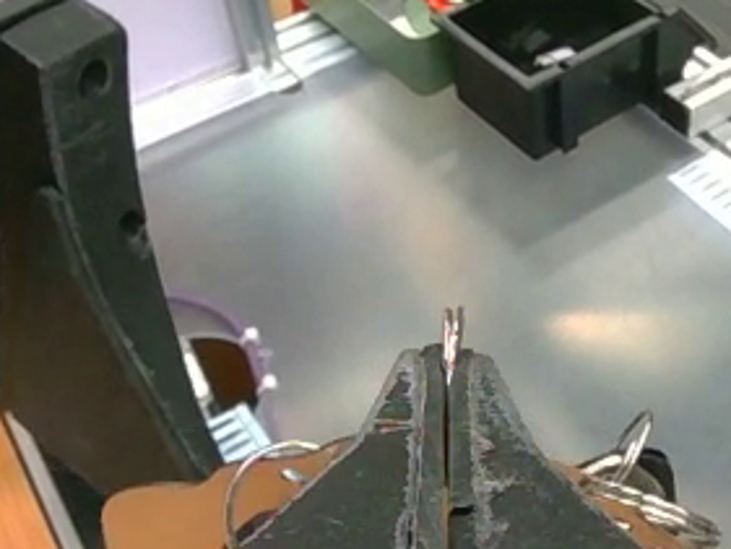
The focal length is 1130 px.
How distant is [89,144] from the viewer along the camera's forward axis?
20.6 centimetres

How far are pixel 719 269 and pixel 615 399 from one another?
13.0cm

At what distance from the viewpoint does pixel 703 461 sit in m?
0.629

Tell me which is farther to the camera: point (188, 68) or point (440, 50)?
point (188, 68)

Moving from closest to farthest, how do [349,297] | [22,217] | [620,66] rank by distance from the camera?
[22,217], [349,297], [620,66]

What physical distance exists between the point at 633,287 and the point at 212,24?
0.416 meters

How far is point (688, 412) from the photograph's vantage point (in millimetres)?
655

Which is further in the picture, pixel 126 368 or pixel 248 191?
pixel 248 191

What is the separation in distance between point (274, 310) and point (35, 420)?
510 mm

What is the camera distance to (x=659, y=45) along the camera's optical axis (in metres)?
0.813

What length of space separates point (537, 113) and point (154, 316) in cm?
59.9

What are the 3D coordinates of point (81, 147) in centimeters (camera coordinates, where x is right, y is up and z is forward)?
(-5.0, 2.3, 20.5)

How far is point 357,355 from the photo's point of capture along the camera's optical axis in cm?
72.1

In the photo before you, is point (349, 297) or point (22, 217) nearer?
point (22, 217)

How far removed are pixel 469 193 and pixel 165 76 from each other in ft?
0.943

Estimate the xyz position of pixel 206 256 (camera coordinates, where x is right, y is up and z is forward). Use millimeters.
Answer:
(-110, 13, 804)

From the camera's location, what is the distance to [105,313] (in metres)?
0.216

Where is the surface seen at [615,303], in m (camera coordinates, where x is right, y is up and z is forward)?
(0.163, -0.018, 0.723)

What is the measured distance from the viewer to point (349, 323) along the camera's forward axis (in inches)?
29.11

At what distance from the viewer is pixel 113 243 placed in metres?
0.216

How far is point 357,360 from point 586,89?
0.264 m

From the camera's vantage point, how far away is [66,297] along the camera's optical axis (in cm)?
21.8

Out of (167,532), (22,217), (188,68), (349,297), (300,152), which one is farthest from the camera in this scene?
(188,68)
